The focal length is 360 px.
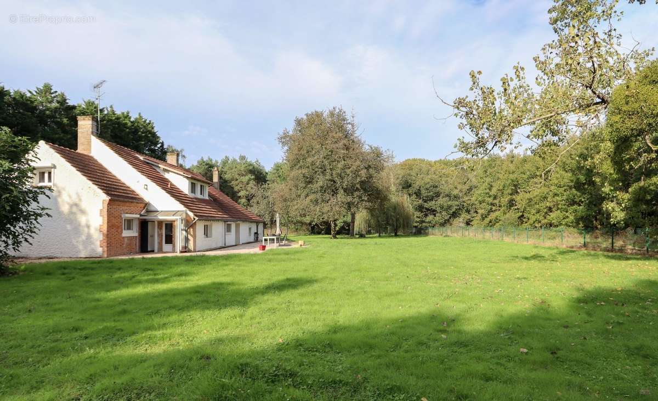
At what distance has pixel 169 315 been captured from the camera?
7.56 m

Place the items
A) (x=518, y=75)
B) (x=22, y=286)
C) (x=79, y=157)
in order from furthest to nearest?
(x=79, y=157)
(x=518, y=75)
(x=22, y=286)

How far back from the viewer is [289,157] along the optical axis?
3978 cm

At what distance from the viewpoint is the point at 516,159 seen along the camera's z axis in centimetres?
4941

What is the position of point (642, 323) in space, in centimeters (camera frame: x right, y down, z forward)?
(608, 239, 699)

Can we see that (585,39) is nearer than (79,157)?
Yes

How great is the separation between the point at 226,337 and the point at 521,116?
481 inches

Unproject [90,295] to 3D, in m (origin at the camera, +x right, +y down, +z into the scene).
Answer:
(-6.24, 2.49, 9.44)

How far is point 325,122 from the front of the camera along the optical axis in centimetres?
4003

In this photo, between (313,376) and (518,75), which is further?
(518,75)

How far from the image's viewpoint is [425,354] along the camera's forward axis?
539 centimetres

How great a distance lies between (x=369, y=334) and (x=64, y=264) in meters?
14.3

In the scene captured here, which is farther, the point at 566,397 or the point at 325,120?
the point at 325,120

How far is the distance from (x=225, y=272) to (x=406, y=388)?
1018 cm

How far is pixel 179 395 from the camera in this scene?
407cm

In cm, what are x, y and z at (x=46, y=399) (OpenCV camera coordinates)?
(-313, 221, 400)

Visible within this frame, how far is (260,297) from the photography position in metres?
9.33

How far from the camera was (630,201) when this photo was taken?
63.8ft

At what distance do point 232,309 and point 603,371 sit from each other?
21.8 feet

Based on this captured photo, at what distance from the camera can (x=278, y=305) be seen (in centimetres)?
842

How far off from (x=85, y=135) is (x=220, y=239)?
435 inches

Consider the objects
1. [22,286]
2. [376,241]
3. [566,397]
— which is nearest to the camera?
[566,397]

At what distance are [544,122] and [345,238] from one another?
28412 mm
